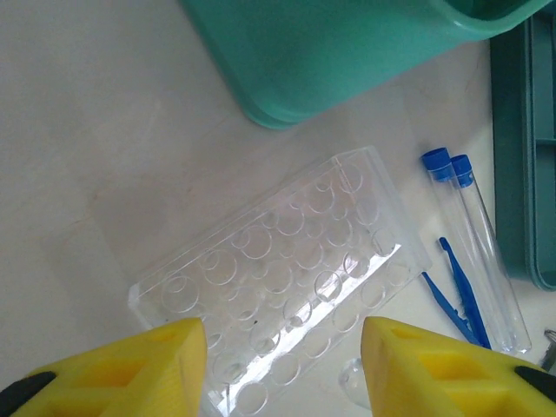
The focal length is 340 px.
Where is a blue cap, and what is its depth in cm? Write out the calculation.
Position in the image: (437, 162)
Edge pixels: (433, 151), (443, 182)
Size in the image = √((443 - 433)² + (182 - 151)²) = 33 px
Physical size ≈ 2.2 cm
Distance from the camera = focal length · physical size / size in the image = 340 · 2.2 / 33 = 22.7 cm
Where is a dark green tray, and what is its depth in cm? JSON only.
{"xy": [522, 52], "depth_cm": 23.0}
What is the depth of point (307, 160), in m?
0.195
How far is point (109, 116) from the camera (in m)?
0.156
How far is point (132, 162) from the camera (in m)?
0.160
